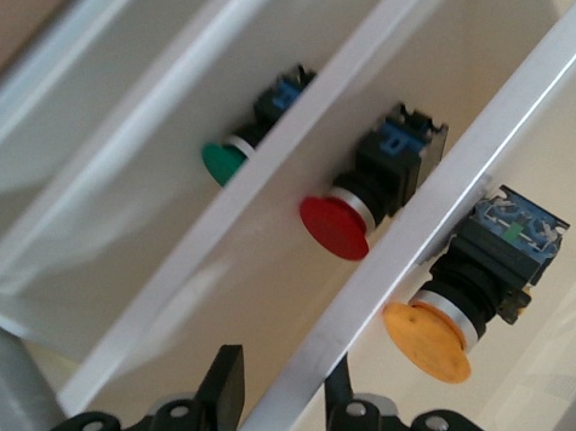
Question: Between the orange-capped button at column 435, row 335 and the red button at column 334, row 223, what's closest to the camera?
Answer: The orange-capped button is nearer the lens.

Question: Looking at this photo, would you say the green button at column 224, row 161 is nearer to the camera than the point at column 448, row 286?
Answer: no

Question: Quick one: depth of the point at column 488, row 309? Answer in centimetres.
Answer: Around 18.0cm.

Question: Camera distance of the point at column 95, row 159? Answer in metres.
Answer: The camera is 0.206m from the point at column 95, row 159.

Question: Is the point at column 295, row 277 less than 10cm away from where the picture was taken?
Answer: no

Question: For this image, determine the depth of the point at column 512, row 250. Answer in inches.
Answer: Maybe 7.0in.

